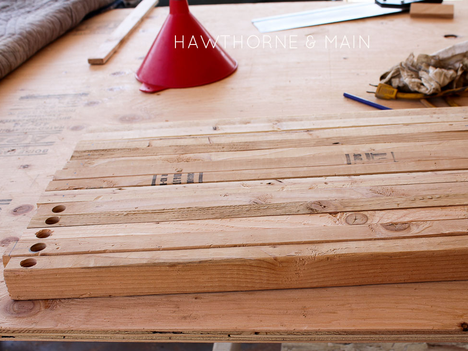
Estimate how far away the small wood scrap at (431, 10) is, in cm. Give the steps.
Edge pixels: (409, 9), (453, 11)
Physical size across the view ~ 17.6 cm
Size in pixels = sqrt((453 - 409)**2 + (11 - 9)**2) = 44 px
Focal length ~ 460 px
Distance from the camera = focal length * physical size / size in pixels = 460 * 17.6 / 44 = 184.0 cm
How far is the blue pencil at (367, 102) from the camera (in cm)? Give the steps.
Edge pixels: (343, 93), (390, 109)
Physical size across the view ~ 13.7 cm
Size in pixels = sqrt((390 - 343)**2 + (109 - 93)**2) = 50 px
Distance from the camera = focal length * physical size / size in pixels = 460 * 13.7 / 50 = 126.0 cm
